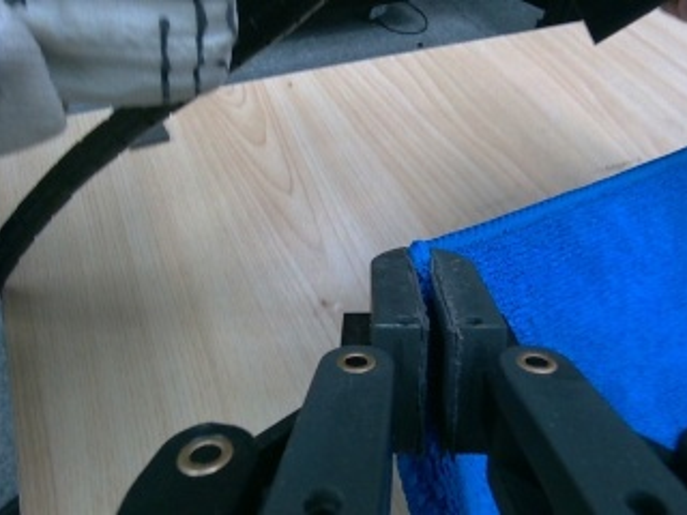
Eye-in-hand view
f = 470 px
Is it the case that the spot at <138, 419> lies farther from the camera than the spot at <134, 234>? Write 1 for yes and 0 for no.
=> 0
Is it the case that the spot at <415, 131> lies farther from the camera than the spot at <318, 271>? Write 1 for yes and 0 for no.
=> 1
Is it the case that the spot at <230, 335> lies farther from the camera than the spot at <278, 151>? Write 1 for yes and 0 for no.
=> 0
How far off is the spot at <278, 151> from the spot at <134, 234>? (in cm) Digits only.
=> 8.6
depth from camera for the spot at <293, 219>
(in cm) Digits only.
=> 23.0
How far would I have to move to get from the spot at <230, 335> to the spot at <138, 419> in a straight line? (in cm) Digits only.
=> 4.3
